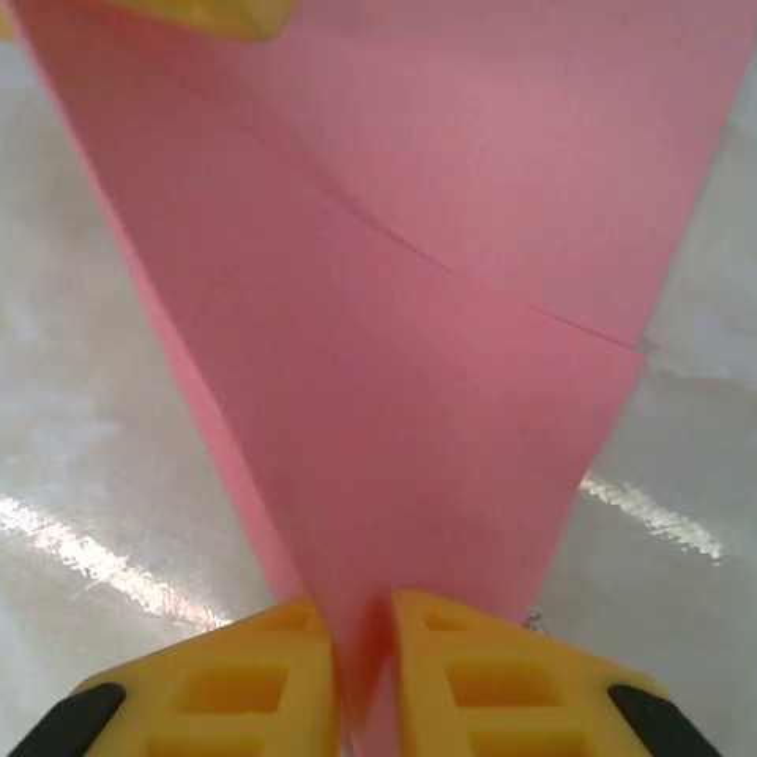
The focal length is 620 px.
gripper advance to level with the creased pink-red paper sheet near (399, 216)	2.9 cm
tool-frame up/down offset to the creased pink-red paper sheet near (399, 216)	up 5.4 cm
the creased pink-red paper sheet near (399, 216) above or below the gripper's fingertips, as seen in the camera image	above
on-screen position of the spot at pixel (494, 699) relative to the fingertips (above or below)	below
